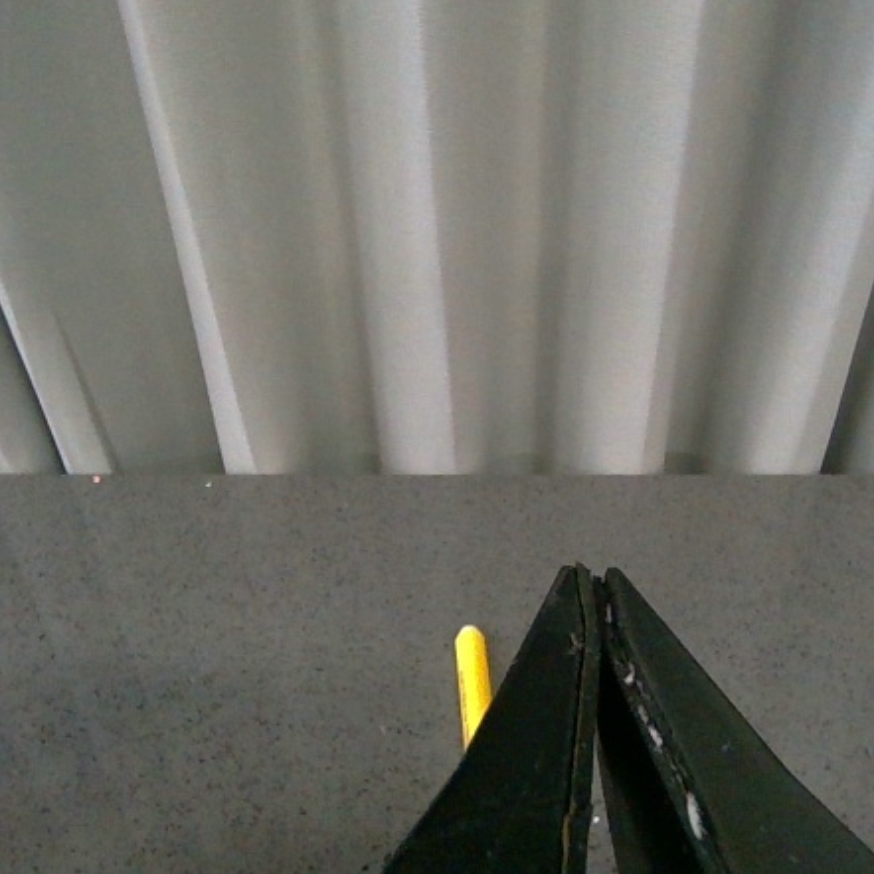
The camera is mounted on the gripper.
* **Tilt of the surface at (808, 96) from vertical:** 1°
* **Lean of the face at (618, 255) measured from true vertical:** 3°
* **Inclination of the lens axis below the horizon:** 33°
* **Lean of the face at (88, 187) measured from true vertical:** 8°
